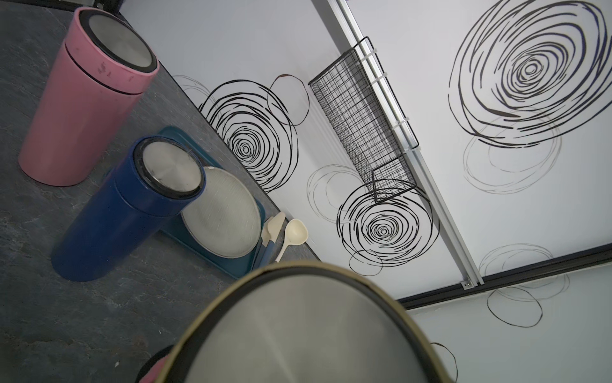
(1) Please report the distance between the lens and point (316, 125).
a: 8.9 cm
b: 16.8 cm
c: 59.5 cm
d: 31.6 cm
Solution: c
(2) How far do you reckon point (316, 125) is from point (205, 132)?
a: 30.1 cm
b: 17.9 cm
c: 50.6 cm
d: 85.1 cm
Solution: a
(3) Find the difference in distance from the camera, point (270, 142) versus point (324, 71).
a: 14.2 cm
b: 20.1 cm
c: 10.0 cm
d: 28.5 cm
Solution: a
